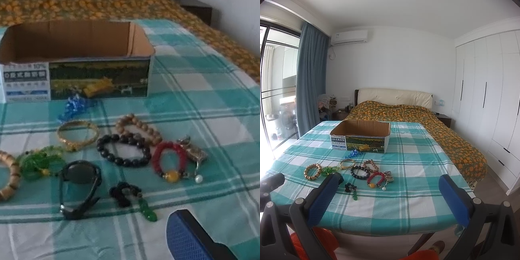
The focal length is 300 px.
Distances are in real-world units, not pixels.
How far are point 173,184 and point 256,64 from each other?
1376 mm

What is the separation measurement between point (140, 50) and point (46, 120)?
27.4cm

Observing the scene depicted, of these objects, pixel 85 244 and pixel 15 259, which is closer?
pixel 15 259

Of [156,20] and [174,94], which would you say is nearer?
[174,94]

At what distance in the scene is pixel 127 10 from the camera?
2.181 m

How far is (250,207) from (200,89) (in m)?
0.310

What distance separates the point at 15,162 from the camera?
0.368 metres

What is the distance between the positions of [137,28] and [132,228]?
45.9 centimetres

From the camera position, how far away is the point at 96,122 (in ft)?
1.606

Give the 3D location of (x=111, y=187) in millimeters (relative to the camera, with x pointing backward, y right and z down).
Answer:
(-366, -22, 72)

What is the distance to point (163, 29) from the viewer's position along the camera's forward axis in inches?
36.91

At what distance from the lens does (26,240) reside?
29.5 cm

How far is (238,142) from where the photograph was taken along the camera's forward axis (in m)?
0.488

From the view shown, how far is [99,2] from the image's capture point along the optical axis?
7.138 ft

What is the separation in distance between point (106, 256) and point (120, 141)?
0.643ft

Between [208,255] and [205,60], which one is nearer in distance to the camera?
[208,255]

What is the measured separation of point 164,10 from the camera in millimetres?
2218

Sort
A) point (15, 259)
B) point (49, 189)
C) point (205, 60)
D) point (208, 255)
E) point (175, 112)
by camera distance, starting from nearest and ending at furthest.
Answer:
1. point (208, 255)
2. point (15, 259)
3. point (49, 189)
4. point (175, 112)
5. point (205, 60)

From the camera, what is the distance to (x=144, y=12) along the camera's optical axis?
2.148 m

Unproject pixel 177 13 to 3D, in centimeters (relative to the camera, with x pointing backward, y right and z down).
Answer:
(-218.8, 41.4, -88.9)

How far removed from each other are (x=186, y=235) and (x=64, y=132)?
0.378 meters

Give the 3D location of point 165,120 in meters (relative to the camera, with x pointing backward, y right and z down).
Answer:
(-0.517, 0.062, -0.016)

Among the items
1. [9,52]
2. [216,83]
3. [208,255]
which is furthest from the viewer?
[216,83]
